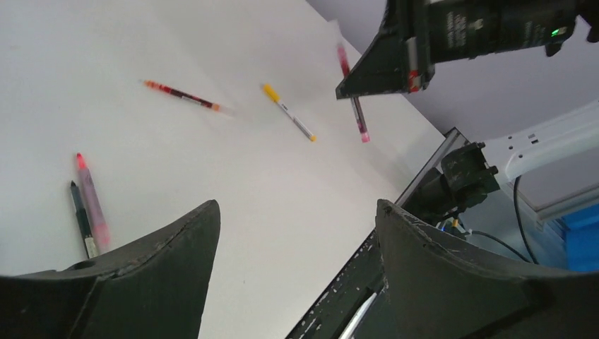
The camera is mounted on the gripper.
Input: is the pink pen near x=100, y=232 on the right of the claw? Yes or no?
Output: No
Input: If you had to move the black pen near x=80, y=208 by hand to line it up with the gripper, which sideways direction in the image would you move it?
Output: Right
